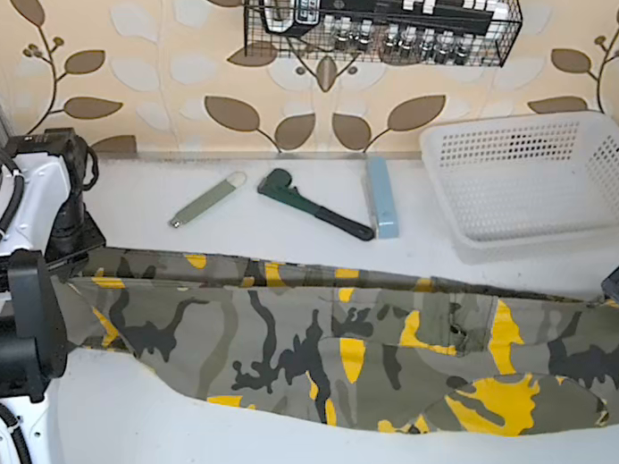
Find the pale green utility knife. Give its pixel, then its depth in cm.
(205, 200), 116.4 cm
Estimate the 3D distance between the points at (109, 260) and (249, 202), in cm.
26.1
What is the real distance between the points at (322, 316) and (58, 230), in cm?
37.5
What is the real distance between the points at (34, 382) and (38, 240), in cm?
14.2
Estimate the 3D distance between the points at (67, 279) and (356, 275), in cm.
44.2
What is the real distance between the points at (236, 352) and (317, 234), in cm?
27.1
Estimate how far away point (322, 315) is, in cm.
93.0
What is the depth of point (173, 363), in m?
0.940
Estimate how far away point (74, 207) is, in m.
0.822
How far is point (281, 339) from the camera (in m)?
0.954
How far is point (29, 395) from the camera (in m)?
0.601
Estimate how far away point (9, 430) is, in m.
0.596
